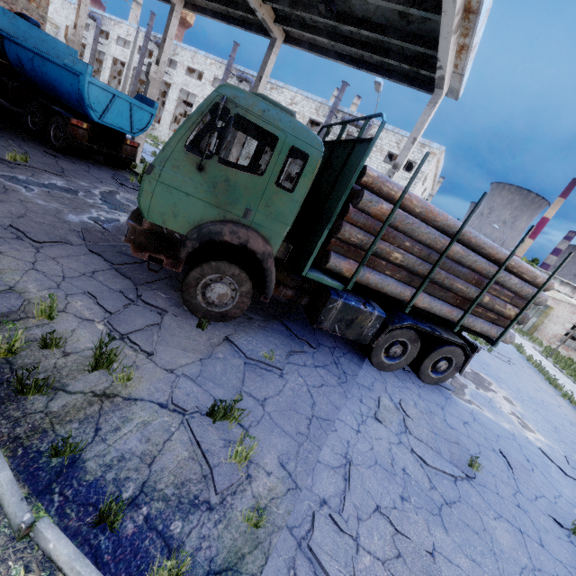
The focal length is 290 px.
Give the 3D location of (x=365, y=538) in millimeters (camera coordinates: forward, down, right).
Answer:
(3104, 2701, 839)

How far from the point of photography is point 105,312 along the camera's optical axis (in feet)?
14.3

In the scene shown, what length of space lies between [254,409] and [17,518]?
96.8 inches

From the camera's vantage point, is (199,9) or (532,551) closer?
(532,551)

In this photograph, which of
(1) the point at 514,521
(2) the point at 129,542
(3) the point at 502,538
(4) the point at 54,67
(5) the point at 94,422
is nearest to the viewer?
(2) the point at 129,542

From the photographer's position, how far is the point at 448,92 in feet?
33.3

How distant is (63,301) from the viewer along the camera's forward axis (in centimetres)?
415

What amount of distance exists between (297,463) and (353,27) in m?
11.9

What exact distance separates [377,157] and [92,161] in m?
23.8

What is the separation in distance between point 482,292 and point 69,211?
375 inches

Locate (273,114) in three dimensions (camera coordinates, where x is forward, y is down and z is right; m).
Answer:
(4.16, -2.50, -0.21)

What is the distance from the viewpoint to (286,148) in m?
4.35

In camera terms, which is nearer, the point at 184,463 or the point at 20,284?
the point at 184,463

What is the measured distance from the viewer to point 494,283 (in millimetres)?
6484

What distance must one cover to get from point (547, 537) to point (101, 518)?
20.4ft

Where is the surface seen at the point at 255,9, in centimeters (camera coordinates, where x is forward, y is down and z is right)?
(1039, -1005, -119)

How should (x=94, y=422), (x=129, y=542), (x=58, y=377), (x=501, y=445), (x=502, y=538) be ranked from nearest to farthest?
(x=129, y=542), (x=94, y=422), (x=58, y=377), (x=502, y=538), (x=501, y=445)

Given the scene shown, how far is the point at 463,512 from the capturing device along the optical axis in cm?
410

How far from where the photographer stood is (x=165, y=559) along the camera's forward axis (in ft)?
6.79

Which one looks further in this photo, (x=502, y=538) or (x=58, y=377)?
(x=502, y=538)

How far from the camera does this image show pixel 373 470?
4020mm

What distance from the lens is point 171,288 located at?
5805 millimetres

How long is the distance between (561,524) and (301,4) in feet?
48.6
